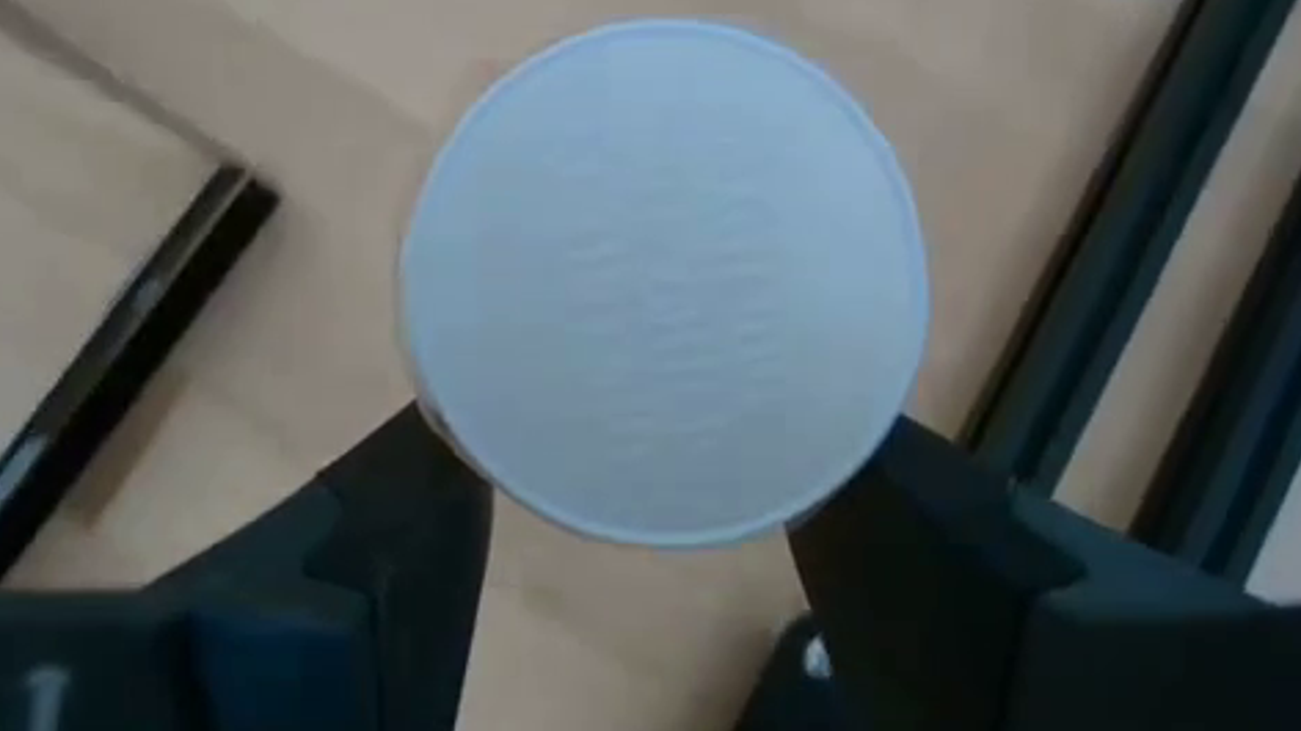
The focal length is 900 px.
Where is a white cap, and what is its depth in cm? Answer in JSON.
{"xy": [665, 257], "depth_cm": 7.5}
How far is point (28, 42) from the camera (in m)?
0.210
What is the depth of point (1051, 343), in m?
0.238
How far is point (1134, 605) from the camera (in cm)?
5.4
